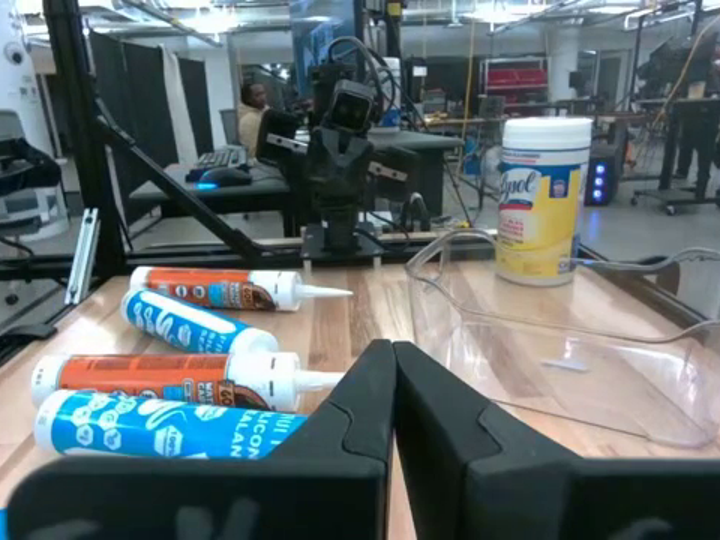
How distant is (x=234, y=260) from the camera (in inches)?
30.28

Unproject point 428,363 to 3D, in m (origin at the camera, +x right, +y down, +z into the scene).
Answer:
(0.013, 0.018, 0.093)

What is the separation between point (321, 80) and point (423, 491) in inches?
24.07

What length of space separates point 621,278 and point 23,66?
468.1 centimetres

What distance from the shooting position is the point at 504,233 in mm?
672

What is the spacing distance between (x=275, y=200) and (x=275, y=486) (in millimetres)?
1141

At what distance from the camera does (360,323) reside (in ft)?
1.870

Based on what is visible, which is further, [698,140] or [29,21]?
[698,140]

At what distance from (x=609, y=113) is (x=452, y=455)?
5340mm

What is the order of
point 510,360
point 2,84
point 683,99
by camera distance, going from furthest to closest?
point 683,99 > point 2,84 > point 510,360

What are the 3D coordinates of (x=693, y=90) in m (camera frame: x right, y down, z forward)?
(2.979, -1.601, 4.412)

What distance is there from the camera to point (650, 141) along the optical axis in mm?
4611

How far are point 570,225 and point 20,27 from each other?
469.6cm

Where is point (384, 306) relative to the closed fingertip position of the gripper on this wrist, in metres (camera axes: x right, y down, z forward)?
(0.023, 0.027, 0.507)

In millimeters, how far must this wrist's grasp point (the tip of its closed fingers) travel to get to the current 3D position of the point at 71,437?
326

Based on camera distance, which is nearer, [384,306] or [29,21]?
[384,306]

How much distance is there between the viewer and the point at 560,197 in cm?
62.2

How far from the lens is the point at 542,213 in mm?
631

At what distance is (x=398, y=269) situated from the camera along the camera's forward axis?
755 millimetres

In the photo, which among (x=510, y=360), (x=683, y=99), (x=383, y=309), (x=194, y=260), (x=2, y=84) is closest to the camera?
(x=510, y=360)

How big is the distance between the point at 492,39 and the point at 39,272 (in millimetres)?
4736

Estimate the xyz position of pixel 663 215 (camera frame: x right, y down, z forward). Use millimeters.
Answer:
(2822, -509, 4589)

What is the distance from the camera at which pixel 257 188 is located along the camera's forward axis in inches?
44.35

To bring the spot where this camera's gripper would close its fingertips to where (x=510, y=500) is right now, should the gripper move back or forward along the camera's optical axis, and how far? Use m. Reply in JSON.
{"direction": "back", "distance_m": 0.062}

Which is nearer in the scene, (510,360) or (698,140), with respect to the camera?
(510,360)

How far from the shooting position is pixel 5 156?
75.6 cm

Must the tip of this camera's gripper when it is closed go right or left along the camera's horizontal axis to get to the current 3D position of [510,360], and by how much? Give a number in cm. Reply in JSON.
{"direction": "right", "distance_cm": 14.1}
